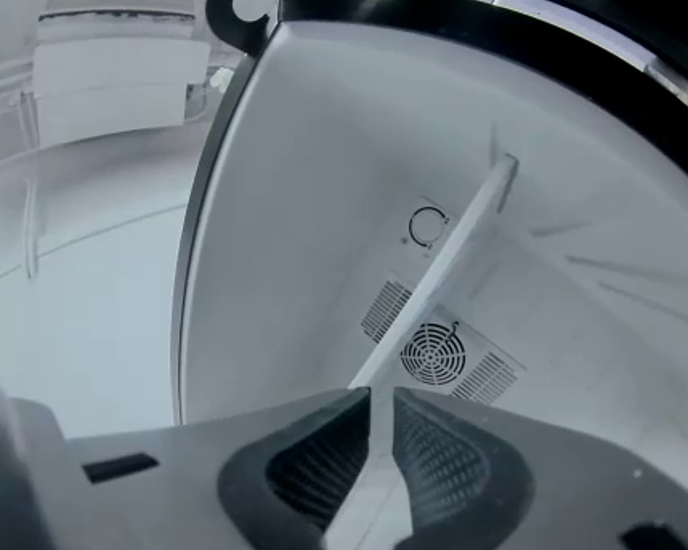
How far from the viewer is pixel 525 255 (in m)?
0.221

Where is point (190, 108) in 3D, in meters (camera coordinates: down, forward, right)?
(-1.064, 1.281, -1.032)

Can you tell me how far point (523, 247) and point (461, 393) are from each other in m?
0.201

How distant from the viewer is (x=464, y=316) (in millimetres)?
265

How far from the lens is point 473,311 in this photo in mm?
259

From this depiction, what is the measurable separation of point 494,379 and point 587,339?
12.2cm

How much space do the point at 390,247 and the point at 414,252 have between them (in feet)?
0.095

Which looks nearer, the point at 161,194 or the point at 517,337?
the point at 517,337

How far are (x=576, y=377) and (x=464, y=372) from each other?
14.1cm

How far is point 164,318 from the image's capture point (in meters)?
0.637

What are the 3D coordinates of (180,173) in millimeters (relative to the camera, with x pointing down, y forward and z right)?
(-574, 1238, -963)

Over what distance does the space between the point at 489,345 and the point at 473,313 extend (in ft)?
0.148

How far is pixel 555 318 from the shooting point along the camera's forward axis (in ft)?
0.684

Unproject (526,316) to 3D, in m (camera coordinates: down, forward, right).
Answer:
(0.049, 0.227, 0.206)

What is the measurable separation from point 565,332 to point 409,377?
0.203m

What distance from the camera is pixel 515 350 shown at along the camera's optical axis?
0.237m

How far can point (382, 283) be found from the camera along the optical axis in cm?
29.2

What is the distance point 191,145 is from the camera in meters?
1.586

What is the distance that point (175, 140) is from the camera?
1.525m
